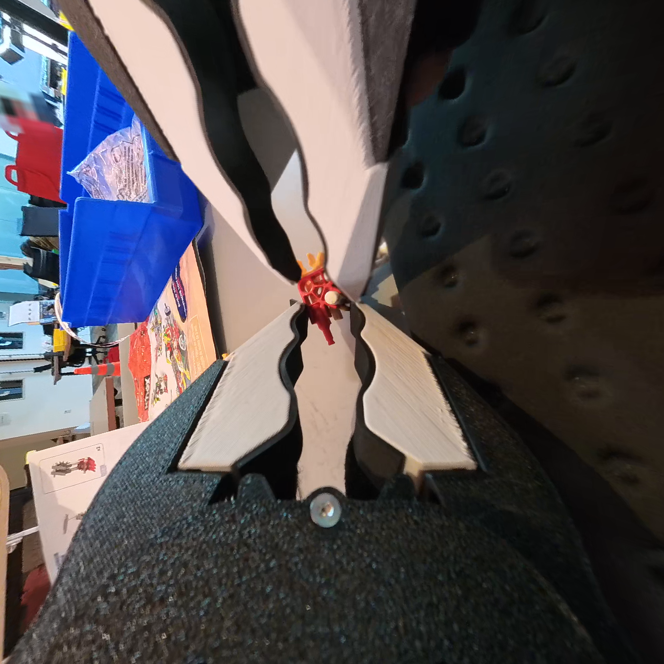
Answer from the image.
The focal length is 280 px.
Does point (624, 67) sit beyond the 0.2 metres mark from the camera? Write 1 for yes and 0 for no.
0

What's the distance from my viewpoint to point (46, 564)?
0.333 metres

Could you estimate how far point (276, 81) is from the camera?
0.062 metres

